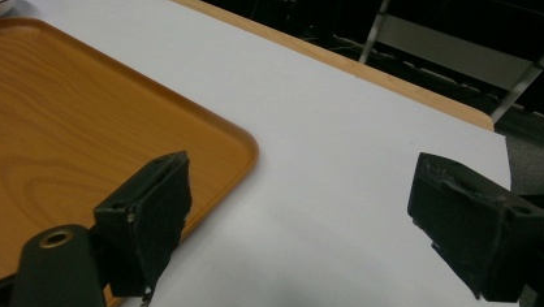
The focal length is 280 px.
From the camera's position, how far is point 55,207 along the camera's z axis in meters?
0.195

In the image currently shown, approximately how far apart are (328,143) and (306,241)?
0.381 feet

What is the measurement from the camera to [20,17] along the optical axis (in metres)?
0.352

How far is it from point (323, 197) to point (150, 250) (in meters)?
0.189

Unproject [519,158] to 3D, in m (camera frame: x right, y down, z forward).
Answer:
(1.330, 0.025, 1.509)

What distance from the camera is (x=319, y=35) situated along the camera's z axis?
1841 millimetres

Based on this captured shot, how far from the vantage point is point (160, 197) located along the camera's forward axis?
0.073 m

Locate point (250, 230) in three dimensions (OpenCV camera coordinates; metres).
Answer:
(-0.016, 0.057, 0.209)

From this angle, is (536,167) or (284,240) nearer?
(284,240)

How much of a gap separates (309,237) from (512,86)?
1.627 meters

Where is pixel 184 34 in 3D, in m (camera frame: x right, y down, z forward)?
(-0.131, -0.177, 0.419)

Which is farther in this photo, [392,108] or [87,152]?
[392,108]

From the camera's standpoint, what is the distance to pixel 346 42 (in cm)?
186.1

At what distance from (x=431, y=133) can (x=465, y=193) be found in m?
0.300

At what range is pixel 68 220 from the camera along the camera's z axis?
0.621ft

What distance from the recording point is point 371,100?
365 millimetres

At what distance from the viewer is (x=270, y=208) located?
0.738 ft

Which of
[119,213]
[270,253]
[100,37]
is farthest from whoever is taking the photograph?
[100,37]

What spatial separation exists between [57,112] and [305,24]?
1.790 metres

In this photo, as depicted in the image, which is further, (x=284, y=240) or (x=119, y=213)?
(x=284, y=240)

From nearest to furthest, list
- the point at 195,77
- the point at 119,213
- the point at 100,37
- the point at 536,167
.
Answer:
the point at 119,213, the point at 195,77, the point at 100,37, the point at 536,167

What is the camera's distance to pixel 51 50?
0.328 m
